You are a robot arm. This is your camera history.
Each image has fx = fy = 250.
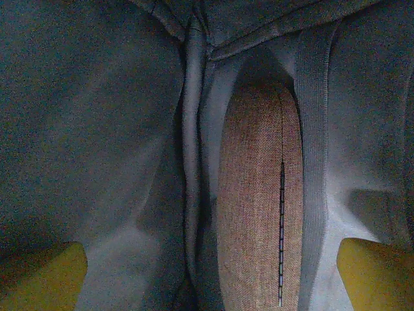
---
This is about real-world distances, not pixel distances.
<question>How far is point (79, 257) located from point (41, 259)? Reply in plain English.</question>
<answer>~1.5 centimeters</answer>
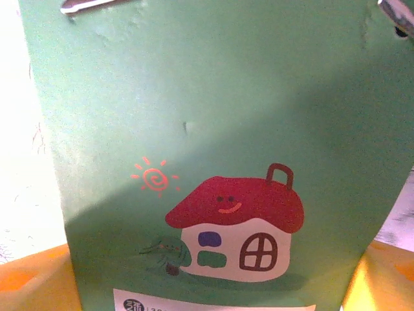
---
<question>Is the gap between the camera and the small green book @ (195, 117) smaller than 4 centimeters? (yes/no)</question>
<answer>no</answer>
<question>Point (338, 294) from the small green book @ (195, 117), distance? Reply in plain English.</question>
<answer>About 6.7 centimeters apart.</answer>
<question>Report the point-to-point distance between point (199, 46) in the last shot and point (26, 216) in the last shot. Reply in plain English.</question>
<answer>11.7 centimeters</answer>
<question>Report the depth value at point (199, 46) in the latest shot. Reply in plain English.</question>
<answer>Close to 5.4 centimeters.</answer>
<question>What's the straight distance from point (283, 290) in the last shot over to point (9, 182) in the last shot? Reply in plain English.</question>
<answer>Best guess: 12.2 centimeters.</answer>
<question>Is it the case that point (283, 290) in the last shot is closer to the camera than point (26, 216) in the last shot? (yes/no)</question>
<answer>yes</answer>
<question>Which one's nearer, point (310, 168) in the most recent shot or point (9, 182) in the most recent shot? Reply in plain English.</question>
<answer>It looks like point (310, 168) in the most recent shot is nearer.</answer>
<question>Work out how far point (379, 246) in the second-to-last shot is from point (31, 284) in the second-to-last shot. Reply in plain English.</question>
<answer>~10.5 centimeters</answer>
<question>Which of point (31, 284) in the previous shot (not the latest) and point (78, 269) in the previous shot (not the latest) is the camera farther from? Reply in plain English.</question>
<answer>My answer is point (78, 269) in the previous shot (not the latest).</answer>
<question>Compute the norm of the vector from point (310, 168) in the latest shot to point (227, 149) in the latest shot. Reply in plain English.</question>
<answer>I get 2.1 centimeters.</answer>
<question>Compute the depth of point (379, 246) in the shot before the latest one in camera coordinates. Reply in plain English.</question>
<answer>Around 8.2 centimeters.</answer>
